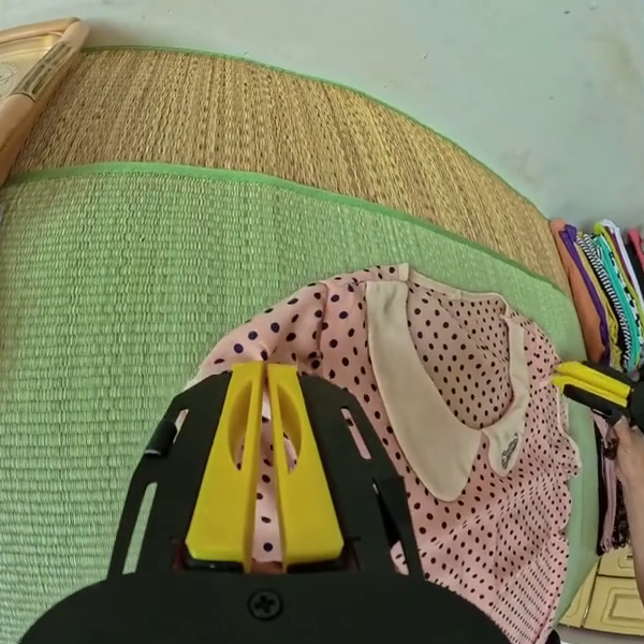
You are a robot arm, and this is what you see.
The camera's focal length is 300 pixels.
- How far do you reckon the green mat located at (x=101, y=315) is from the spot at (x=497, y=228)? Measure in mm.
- 699mm
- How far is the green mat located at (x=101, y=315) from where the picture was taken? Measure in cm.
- 19.4cm
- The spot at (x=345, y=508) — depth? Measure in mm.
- 65mm
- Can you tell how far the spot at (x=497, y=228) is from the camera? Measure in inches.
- 23.1in
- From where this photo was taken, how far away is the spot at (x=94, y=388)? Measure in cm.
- 17.4cm
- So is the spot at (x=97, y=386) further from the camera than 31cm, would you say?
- No
